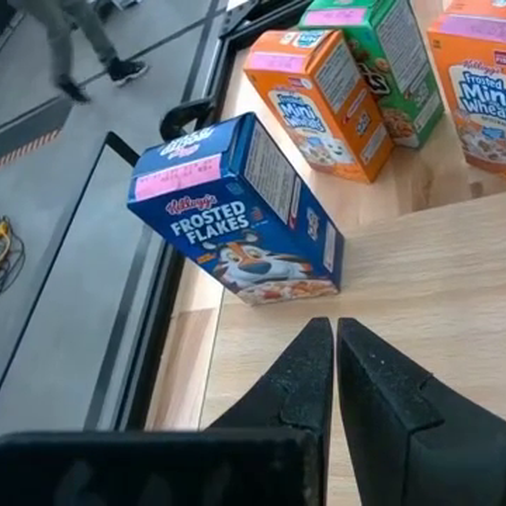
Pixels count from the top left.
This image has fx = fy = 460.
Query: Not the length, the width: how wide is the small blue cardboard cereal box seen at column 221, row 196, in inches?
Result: 3.1 inches
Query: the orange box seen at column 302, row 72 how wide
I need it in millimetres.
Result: 74 millimetres
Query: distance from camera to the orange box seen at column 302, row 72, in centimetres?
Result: 30.1 centimetres
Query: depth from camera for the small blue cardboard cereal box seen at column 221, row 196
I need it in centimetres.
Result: 21.9 centimetres
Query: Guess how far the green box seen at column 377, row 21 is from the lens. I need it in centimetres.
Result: 29.4 centimetres
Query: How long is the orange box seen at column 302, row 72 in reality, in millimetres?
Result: 131 millimetres
